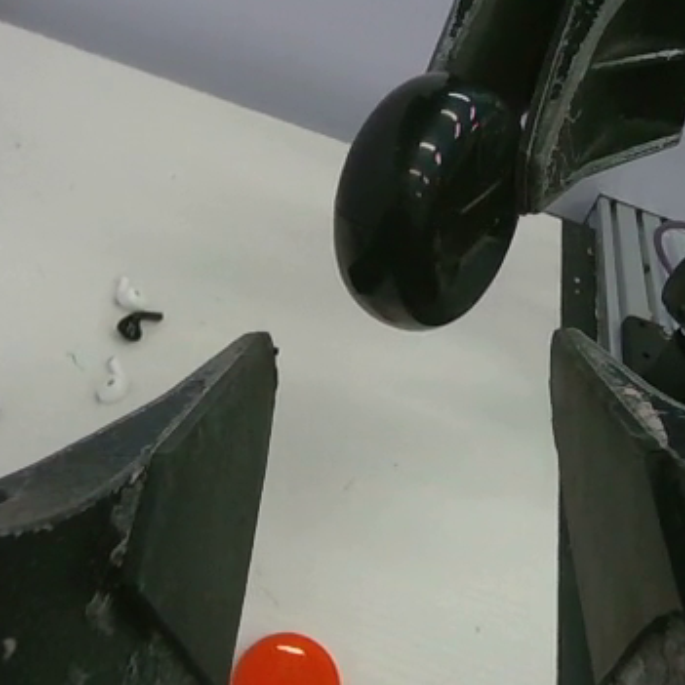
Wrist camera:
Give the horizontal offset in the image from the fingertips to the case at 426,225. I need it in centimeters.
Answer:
0.3 cm to the right.
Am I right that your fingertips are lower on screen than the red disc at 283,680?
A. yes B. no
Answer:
B
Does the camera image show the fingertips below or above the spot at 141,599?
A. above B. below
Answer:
A
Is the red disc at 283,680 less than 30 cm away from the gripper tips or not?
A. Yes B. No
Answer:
A
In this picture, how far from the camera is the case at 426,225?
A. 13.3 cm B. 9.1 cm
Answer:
A
